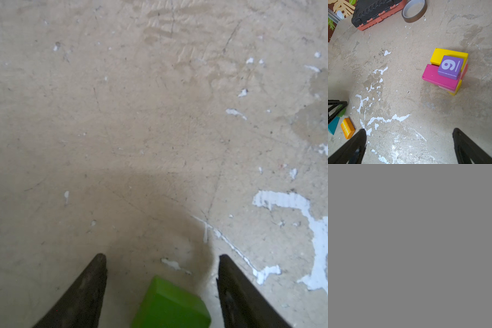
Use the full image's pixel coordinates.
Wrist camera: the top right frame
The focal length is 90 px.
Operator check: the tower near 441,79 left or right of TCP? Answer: The tower near 441,79? right.
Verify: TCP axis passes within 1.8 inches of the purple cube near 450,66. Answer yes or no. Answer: No
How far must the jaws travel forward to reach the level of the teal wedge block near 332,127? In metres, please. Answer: 0.165 metres.
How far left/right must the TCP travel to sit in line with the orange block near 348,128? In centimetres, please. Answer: About 18.7 centimetres to the left.
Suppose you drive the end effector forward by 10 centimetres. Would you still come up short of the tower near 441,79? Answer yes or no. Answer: No
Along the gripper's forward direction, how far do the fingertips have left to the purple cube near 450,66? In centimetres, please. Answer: 7.4 centimetres.
